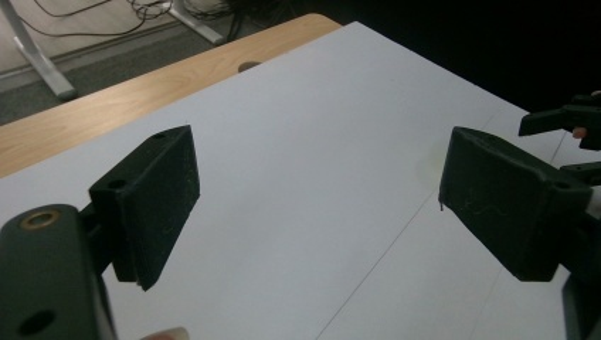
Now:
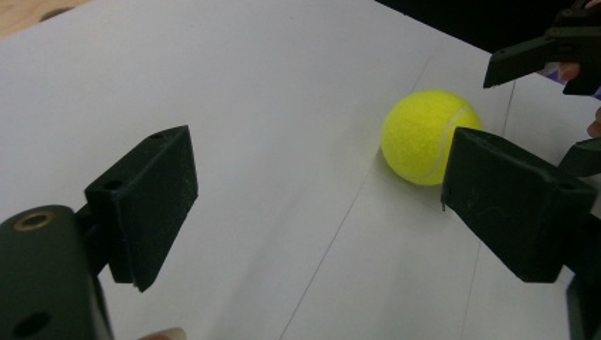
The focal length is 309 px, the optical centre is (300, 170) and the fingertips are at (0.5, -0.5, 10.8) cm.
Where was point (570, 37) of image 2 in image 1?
[577, 111]
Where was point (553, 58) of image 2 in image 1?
[568, 123]
